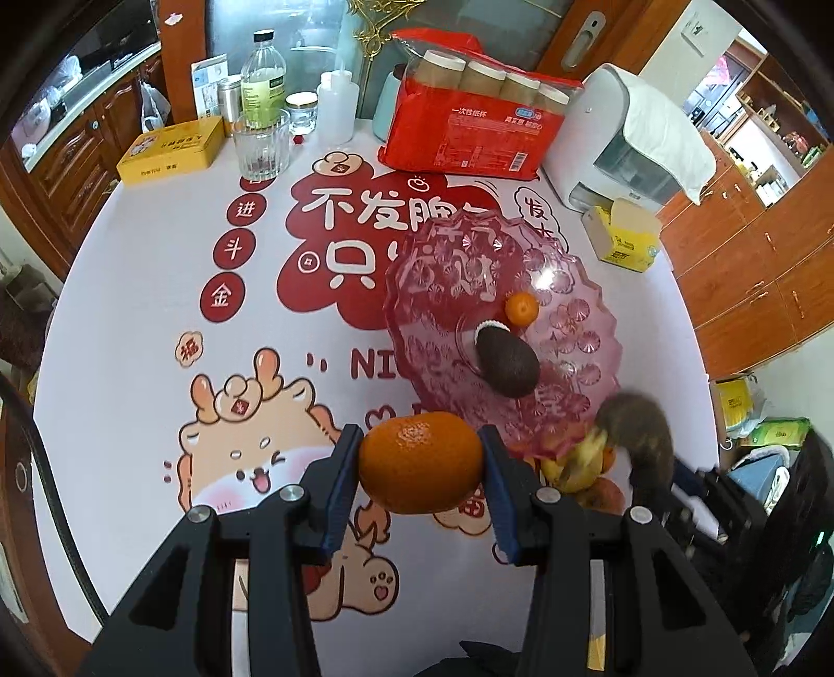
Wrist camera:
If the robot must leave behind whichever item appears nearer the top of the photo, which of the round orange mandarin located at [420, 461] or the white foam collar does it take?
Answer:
the round orange mandarin
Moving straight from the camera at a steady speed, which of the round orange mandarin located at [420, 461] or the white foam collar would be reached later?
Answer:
the white foam collar
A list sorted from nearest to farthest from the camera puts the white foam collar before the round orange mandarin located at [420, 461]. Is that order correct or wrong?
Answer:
wrong
